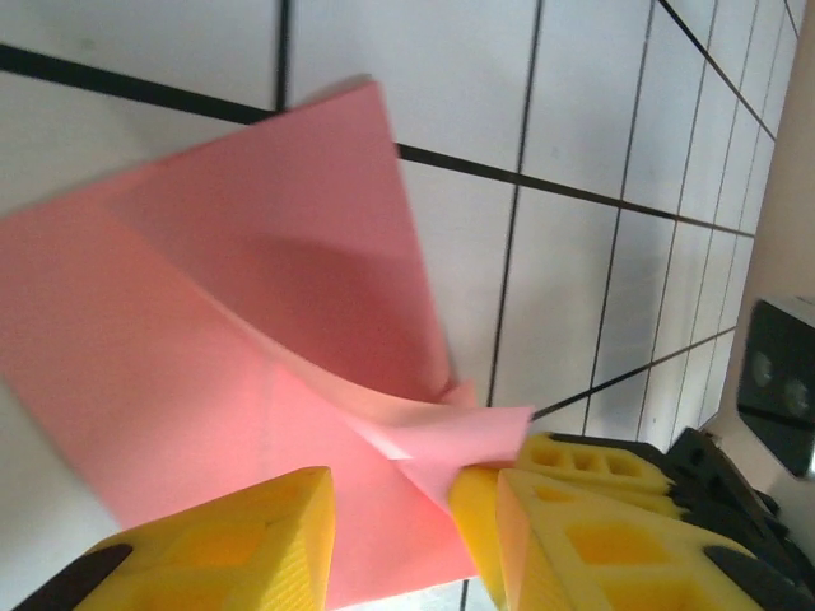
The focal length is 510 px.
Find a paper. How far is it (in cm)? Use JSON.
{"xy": [222, 327], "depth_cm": 10.9}
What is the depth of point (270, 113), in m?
0.11
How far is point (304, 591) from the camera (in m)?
0.07
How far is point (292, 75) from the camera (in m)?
0.11
